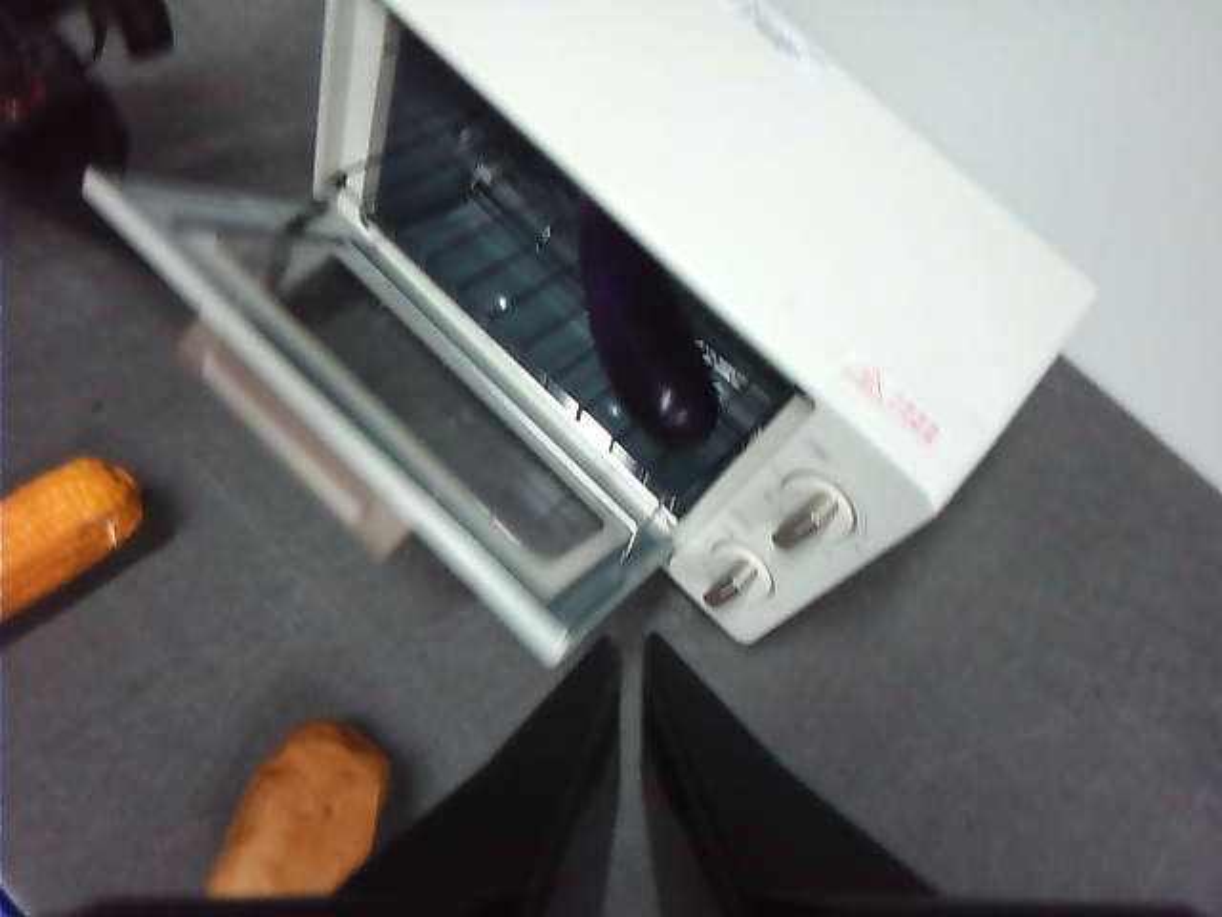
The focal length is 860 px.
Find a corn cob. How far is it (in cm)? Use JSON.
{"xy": [79, 511], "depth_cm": 38.3}
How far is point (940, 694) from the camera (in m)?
0.542
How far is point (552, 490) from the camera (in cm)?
51.8
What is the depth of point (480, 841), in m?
0.072
